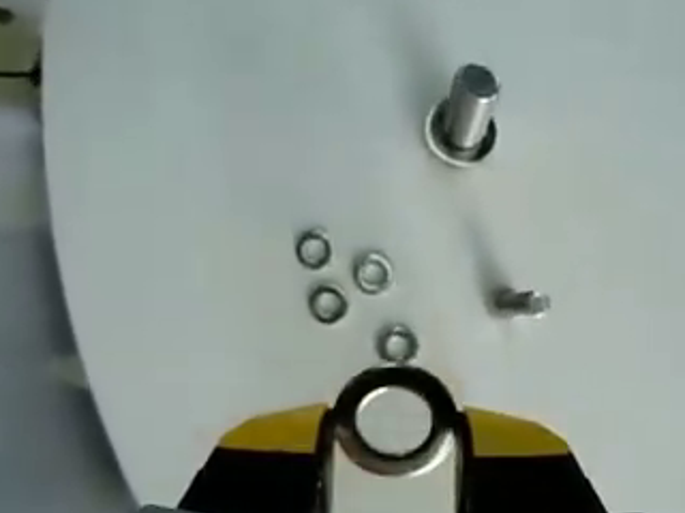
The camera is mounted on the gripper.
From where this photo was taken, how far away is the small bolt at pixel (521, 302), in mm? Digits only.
169
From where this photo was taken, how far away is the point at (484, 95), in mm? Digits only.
156
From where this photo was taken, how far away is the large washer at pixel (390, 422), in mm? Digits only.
214
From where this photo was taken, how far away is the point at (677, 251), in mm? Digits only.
202
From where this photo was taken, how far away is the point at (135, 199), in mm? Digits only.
243
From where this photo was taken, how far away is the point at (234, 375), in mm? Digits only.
226
